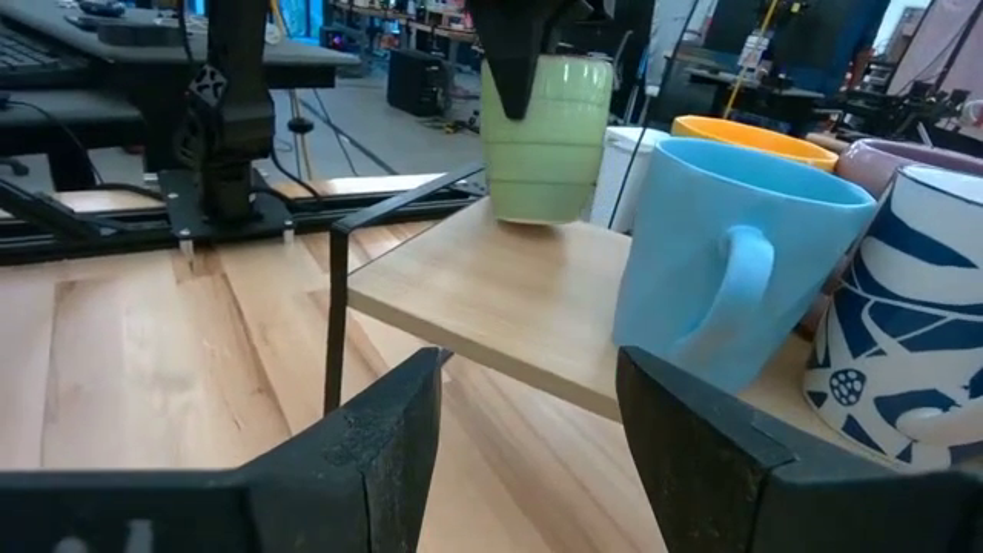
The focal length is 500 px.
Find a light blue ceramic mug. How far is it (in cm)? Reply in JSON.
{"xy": [738, 261], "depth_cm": 16.4}
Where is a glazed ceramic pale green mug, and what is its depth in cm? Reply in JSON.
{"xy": [546, 131], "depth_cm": 30.1}
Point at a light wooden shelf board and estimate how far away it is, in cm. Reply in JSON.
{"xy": [507, 300], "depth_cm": 27.5}
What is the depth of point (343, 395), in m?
0.391
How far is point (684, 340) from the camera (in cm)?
20.2
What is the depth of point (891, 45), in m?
2.895
